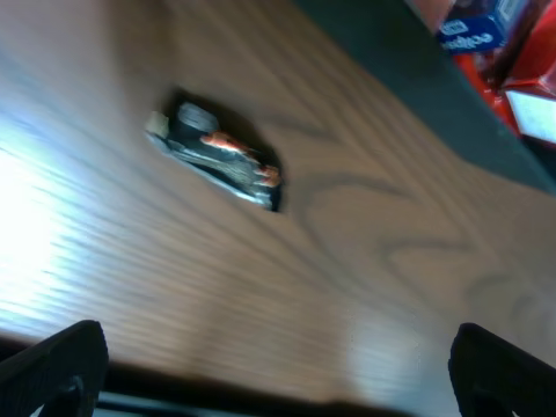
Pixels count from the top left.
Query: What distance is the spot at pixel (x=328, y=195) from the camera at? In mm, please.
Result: about 254 millimetres
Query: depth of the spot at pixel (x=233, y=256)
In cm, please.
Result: about 24.5 centimetres
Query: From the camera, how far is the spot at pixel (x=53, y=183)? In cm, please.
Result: about 18.5 centimetres
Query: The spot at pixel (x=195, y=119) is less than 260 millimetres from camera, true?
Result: yes
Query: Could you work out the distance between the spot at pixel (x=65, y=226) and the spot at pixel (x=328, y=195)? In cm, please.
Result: about 15.8 centimetres
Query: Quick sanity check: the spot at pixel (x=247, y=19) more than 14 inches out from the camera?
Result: no
